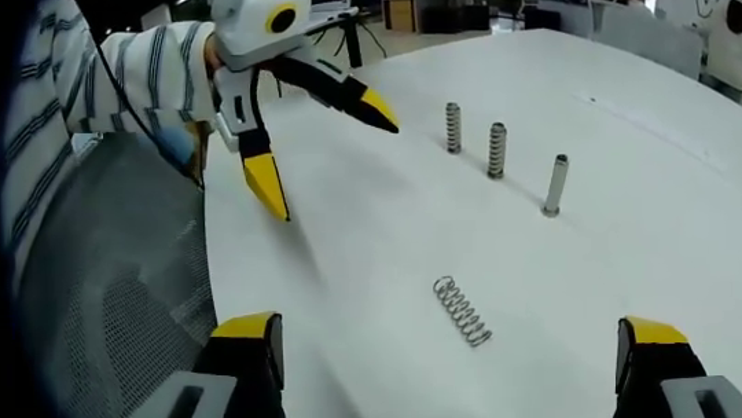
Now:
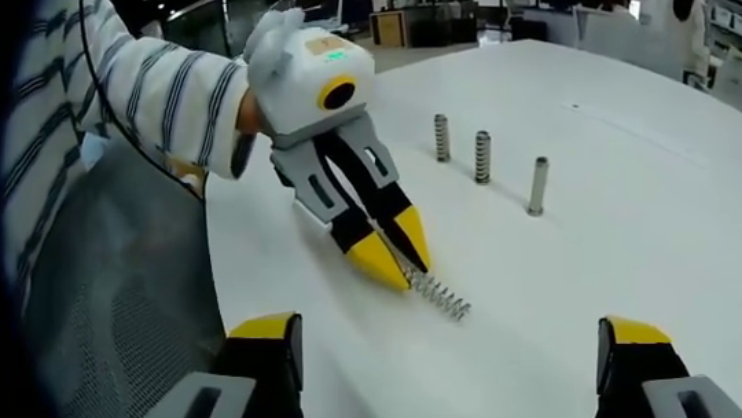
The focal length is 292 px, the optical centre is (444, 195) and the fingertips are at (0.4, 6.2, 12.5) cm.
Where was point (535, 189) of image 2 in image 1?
[552, 187]
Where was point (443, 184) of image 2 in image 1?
[453, 178]
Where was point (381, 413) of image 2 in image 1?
[370, 412]
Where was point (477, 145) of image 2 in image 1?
[492, 137]
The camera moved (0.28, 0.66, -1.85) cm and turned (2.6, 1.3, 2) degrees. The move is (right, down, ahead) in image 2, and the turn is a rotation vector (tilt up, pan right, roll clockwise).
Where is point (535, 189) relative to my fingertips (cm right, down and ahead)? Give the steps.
In image 1: (552, 187)
Lens distortion: small
Corrected for the turn = (552, 187) rotated by (-2.6, -1.3, -2) degrees = (544, 197)
Shift in x = 544 − 535 = 9 px, too small to triangulate
Depth ≈ 25.5 cm
Right of the camera ≈ 8.2 cm
Down from the camera ≈ -0.5 cm
From the fingertips = (right, down, depth) − fingertips = (8.2, -0.5, 25.5) − (0.4, 6.2, 12.5) = (7.8, -6.7, 13.0) cm
Between the fingers? no
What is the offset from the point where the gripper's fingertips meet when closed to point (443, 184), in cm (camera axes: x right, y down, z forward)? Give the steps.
In image 1: (453, 178)
Lens distortion: small
Corrected for the turn = (453, 178) rotated by (-2.6, -1.3, -2) degrees = (446, 191)
Shift in y = 191 − 184 = 7 px, too small to triangulate
Depth ≈ 31.5 cm
Right of the camera = (x − centre x) × depth ÷ focal length = (443 − 444) × 31.5 ÷ 292 = -0.1 cm
Down from the camera = (y − centre y) × depth ÷ focal length = (184 − 195) × 31.5 ÷ 292 = -1.2 cm
From the fingertips = (right, down, depth) − fingertips = (-0.1, -1.2, 31.5) − (0.4, 6.2, 12.5) = (-0.5, -7.4, 19.0) cm
Between the fingers? no
